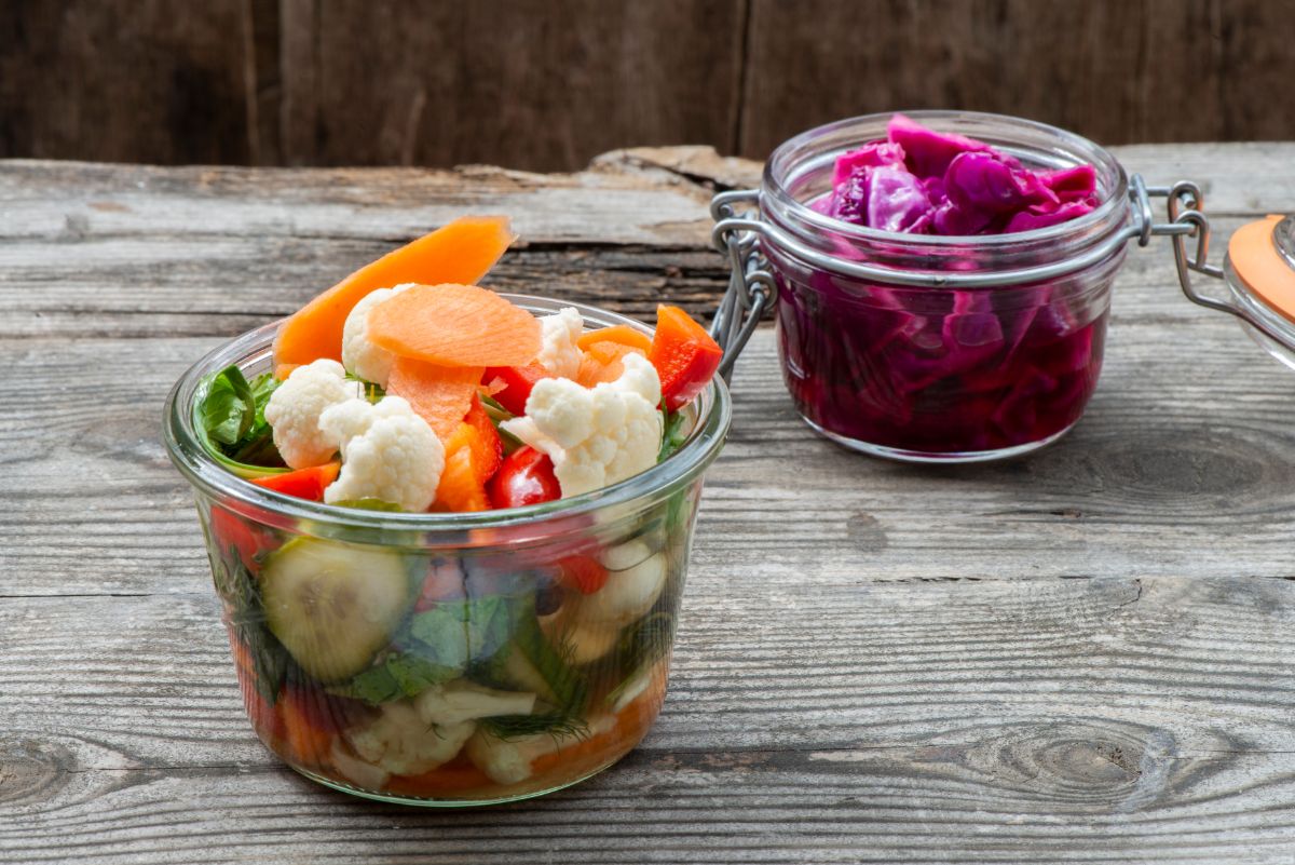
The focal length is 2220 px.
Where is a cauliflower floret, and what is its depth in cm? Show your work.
Position in the image: (595, 427)
Endpoints: (526, 443), (659, 411)
Size in pixels = sqrt((659 - 526)^2 + (443 - 411)^2) = 137 px
Actual size: about 2.6 cm
Distance = focal length * actual size / size in pixels = 2220 * 2.6 / 137 = 42.1 cm
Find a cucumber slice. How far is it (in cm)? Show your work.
Position in the image: (332, 604)
Endpoints: (260, 585), (400, 619)
Size in pixels = sqrt((400 - 260)^2 + (619 - 585)^2) = 144 px
Actual size: about 2.8 cm
Distance = focal length * actual size / size in pixels = 2220 * 2.8 / 144 = 43.2 cm
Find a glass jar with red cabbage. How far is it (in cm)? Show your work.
Position in the image: (943, 287)
Endpoints: (772, 278), (1112, 283)
Size in pixels = sqrt((1112 - 772)^2 + (283 - 278)^2) = 340 px
Actual size: about 9.0 cm
Distance = focal length * actual size / size in pixels = 2220 * 9.0 / 340 = 58.8 cm
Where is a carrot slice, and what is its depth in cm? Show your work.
Position in the image: (389, 271)
Endpoints: (274, 346), (505, 221)
Size in pixels = sqrt((505 - 274)^2 + (346 - 221)^2) = 263 px
Actual size: about 5.7 cm
Distance = focal length * actual size / size in pixels = 2220 * 5.7 / 263 = 48.1 cm
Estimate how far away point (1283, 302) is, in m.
0.571
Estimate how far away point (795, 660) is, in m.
0.511
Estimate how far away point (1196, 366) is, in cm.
65.4
